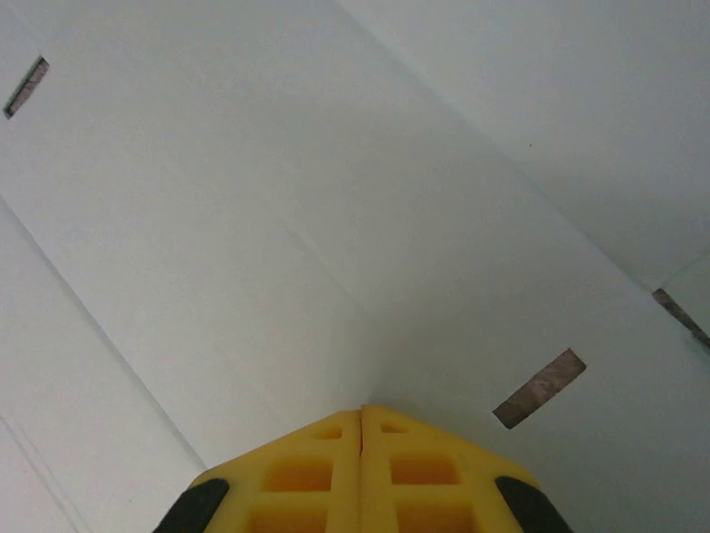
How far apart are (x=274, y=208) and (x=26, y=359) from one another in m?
0.09

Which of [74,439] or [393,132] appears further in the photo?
[74,439]

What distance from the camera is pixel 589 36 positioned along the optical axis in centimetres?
8.4

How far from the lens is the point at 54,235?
0.12 m

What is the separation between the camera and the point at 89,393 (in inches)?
4.64

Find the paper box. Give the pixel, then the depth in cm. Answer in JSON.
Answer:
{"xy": [277, 222], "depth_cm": 10.2}

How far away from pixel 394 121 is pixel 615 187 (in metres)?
0.05

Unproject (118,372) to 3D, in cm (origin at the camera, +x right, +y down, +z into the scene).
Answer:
(-6.4, 2.8, 11.5)

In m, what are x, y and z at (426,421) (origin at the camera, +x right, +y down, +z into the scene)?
(0.015, 0.034, 0.094)

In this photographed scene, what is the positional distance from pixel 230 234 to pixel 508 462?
0.08m

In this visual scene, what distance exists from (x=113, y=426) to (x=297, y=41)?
0.11m

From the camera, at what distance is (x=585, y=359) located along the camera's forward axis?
86mm

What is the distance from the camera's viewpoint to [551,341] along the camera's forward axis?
0.286 ft

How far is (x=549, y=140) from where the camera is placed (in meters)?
0.09

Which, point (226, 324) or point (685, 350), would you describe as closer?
point (685, 350)

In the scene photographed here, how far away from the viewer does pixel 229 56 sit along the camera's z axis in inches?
4.14

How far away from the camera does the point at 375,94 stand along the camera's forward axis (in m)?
0.10
